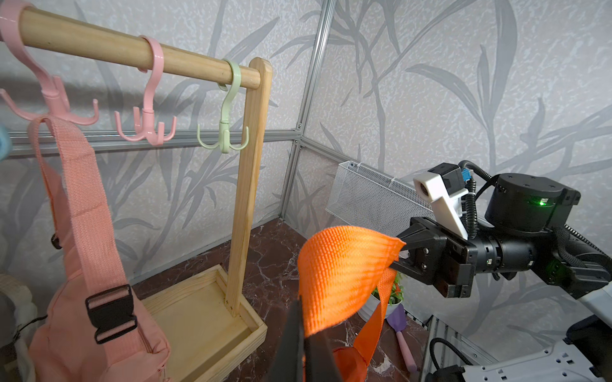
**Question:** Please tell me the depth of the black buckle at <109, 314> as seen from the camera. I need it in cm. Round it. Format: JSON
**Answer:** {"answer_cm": 27}

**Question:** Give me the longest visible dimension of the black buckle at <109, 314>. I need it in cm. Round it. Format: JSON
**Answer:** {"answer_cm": 6}

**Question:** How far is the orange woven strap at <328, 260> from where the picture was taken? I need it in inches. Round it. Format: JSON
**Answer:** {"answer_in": 4}

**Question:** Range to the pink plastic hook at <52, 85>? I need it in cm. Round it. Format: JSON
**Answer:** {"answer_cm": 22}

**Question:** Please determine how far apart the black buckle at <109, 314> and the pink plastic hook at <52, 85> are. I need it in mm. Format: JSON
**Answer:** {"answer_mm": 254}

